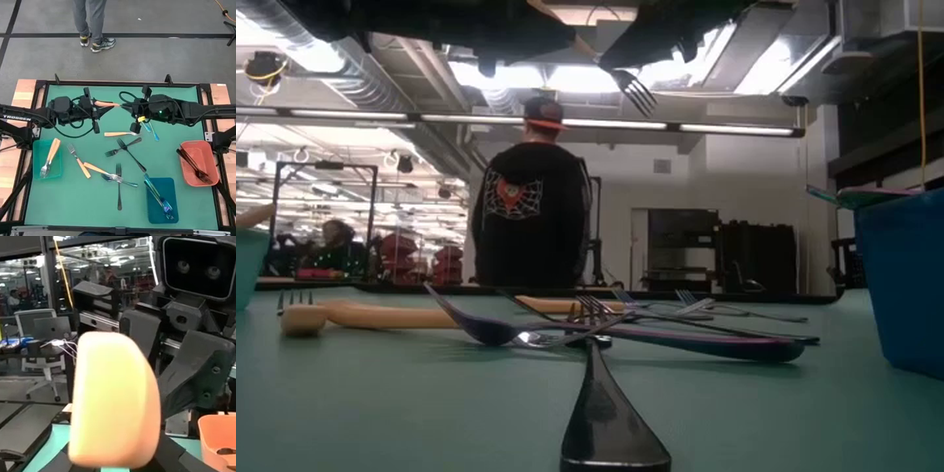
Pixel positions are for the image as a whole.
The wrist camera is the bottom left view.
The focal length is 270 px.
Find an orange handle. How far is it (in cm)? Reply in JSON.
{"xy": [110, 452], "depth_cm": 6.3}
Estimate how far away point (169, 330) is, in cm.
18.6
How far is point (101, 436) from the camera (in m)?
0.06
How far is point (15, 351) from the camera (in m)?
2.08
